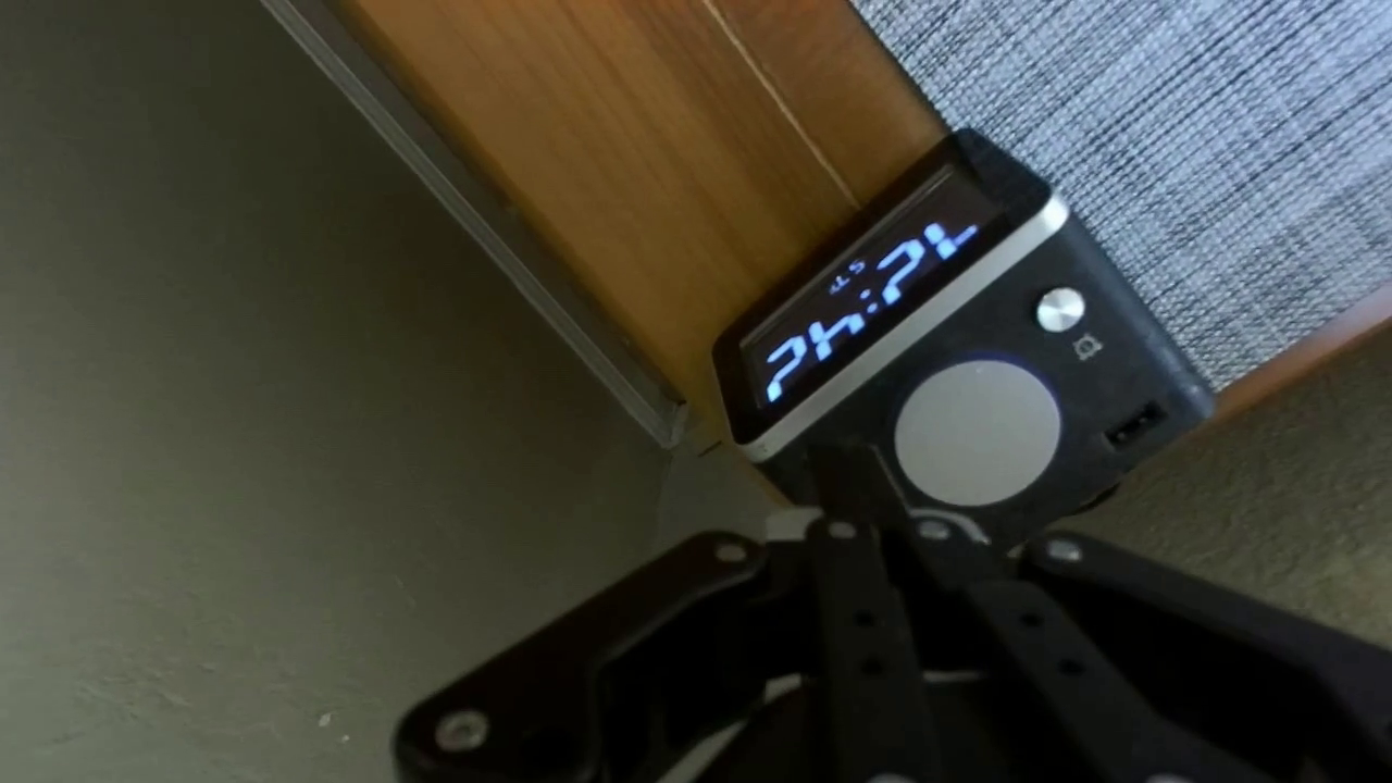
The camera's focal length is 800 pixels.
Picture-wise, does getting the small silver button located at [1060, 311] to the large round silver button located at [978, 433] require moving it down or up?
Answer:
Down.
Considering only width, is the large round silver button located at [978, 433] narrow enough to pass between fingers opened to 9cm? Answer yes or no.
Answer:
Yes.
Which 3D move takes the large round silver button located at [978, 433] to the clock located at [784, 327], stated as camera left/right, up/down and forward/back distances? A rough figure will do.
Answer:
Left: 4cm, then up: 3cm, then forward: 4cm.
